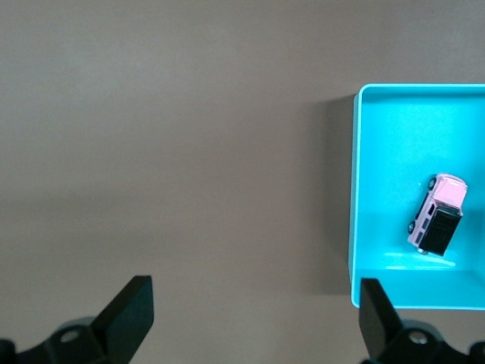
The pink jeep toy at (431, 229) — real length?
approximately 5.1 inches
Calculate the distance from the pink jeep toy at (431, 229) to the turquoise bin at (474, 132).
approximately 6.6 inches
